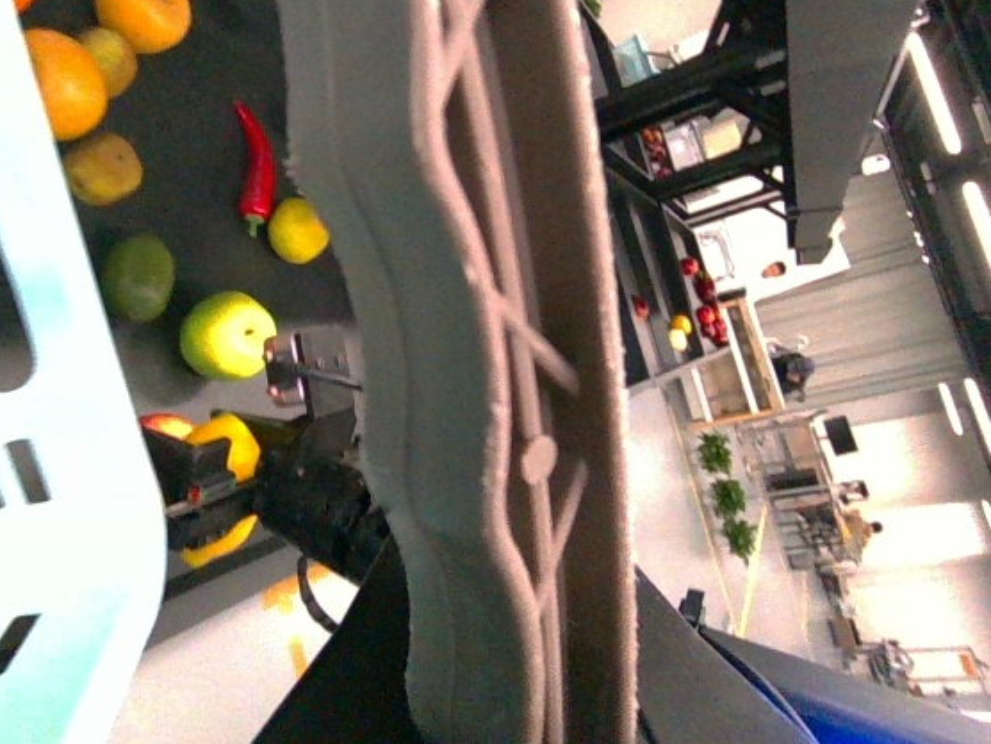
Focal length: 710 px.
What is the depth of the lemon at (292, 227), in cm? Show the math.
Actual size ≈ 6.5 cm
Edges: (278, 206), (312, 258)
Apparent size = √((312 − 278)² + (258 − 206)²) = 62 px
Distance from the camera = focal length × actual size / apparent size = 710 × 6.5 / 62 = 74.4 cm
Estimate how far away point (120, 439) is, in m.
0.249
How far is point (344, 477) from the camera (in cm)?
40.8
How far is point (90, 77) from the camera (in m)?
0.536
